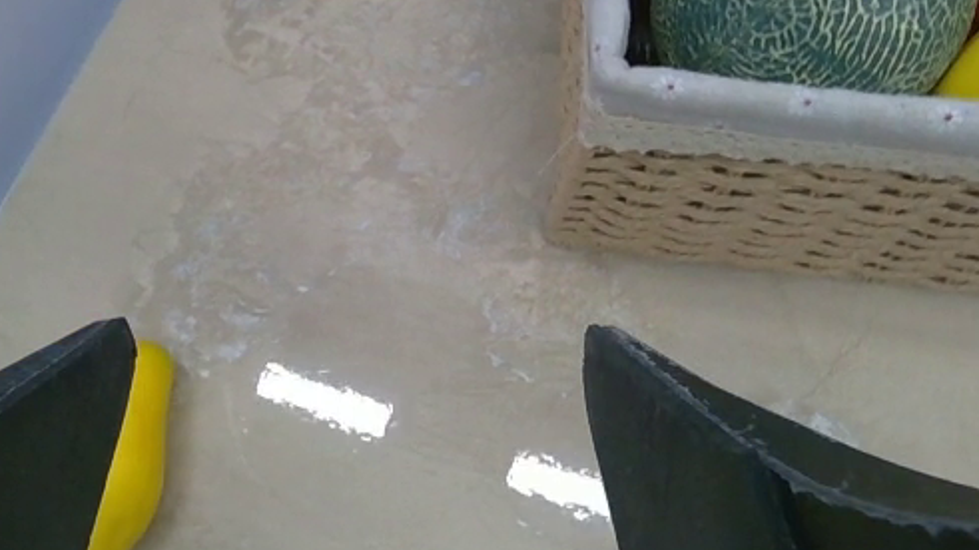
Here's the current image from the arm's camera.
In the direction the gripper is pointing, how far off is the yellow fruit at (x=134, y=483)? Answer in m. Roughly is fine.
0.07
In the direction the gripper is pointing, how far off is the fruit basket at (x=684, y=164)? Answer in m. Roughly is fine.
0.16
how much to nudge the hand left or right for the yellow fruit at (x=134, y=483)
Answer in m. Roughly is fine.
0.12 to the left
